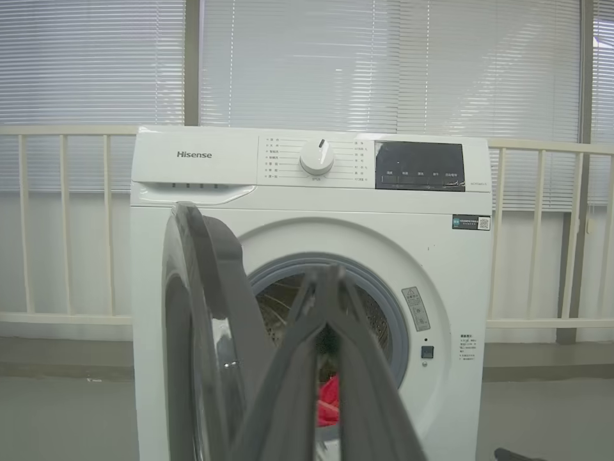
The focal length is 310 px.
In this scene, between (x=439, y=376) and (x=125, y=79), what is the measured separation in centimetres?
147.7

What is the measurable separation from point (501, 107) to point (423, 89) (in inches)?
14.59

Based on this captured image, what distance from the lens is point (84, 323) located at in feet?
4.201

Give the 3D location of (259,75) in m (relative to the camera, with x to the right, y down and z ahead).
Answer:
(-0.197, -0.647, 1.286)

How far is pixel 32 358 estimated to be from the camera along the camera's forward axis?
128.9 cm

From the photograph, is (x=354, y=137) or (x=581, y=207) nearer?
(x=354, y=137)

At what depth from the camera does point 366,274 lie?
1.742ft

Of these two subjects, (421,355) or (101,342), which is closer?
(421,355)

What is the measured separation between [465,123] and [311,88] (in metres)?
0.691

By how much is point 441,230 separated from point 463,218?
1.71 inches

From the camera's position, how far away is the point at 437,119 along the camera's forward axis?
1.306m

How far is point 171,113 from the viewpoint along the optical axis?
4.154 feet

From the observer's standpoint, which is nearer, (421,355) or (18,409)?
(421,355)

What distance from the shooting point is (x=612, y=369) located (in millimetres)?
1237

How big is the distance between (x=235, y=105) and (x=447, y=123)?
3.006 feet

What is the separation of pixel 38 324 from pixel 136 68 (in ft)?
3.821

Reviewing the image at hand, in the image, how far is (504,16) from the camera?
4.124 feet

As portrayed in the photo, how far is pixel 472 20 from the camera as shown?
125.7 cm

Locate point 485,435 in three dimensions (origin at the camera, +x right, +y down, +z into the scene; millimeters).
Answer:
(568, 657, 949)

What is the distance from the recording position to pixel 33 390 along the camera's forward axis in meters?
1.209

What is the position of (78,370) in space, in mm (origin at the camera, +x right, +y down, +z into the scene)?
(-925, 567, 1285)
